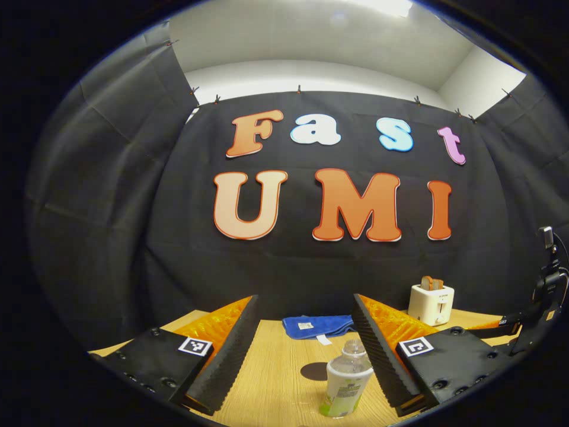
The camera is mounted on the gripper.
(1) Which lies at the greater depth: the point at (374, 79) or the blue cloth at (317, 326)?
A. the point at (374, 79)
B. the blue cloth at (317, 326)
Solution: A
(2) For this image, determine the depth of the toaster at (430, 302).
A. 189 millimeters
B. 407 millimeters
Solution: B
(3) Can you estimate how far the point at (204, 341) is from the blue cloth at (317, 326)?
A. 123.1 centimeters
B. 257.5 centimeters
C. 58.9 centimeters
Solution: C
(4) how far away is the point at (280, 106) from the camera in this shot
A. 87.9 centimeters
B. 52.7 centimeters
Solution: A
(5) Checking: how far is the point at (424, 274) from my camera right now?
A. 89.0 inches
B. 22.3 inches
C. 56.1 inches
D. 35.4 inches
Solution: B
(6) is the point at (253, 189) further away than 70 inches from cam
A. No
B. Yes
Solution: A
